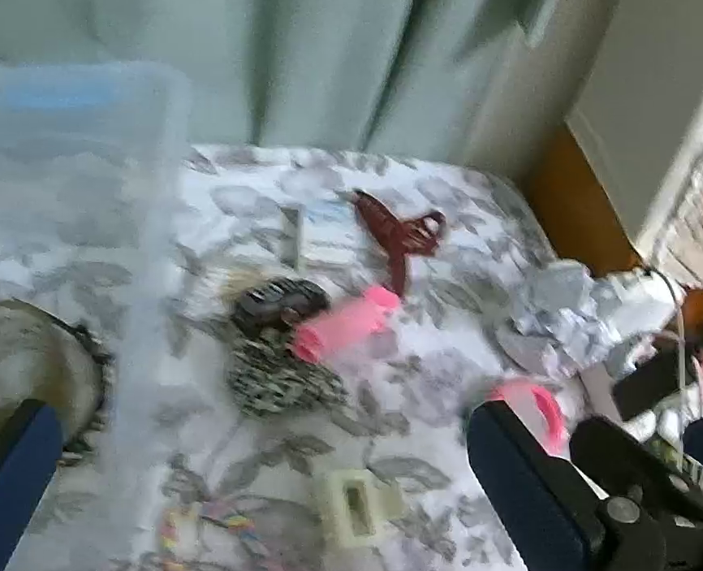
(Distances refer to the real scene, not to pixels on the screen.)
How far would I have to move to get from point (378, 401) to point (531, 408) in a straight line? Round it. Approximately 12 cm.
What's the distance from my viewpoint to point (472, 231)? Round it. Approximately 50 cm.
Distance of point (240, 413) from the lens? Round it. Approximately 33 cm.
